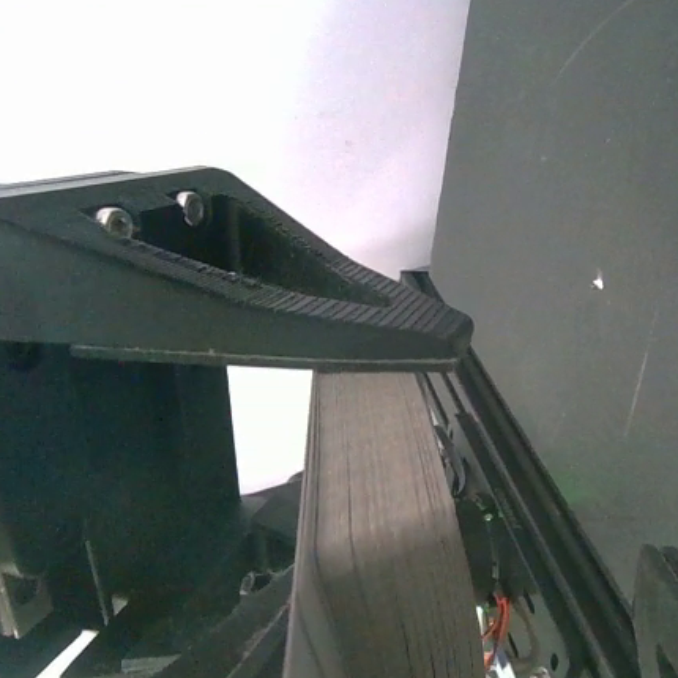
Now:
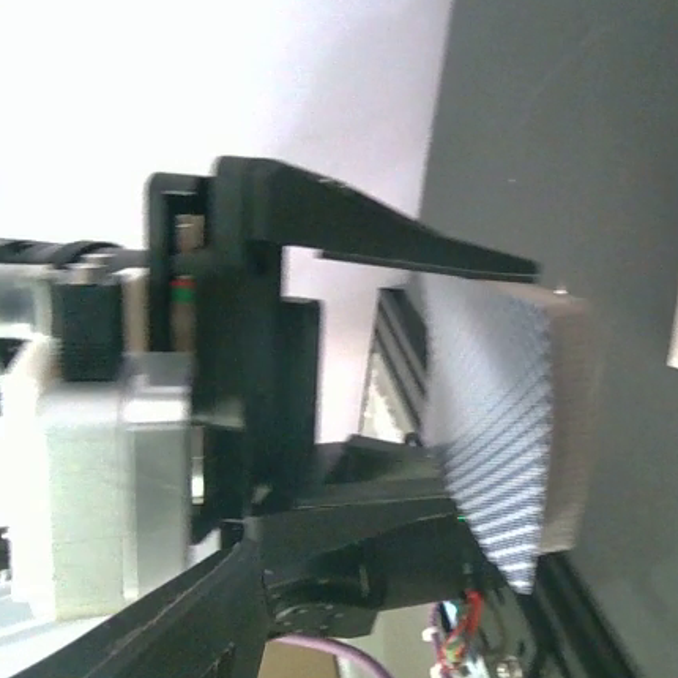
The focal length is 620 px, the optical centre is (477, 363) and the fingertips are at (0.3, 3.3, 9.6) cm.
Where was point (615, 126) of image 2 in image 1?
[670, 98]
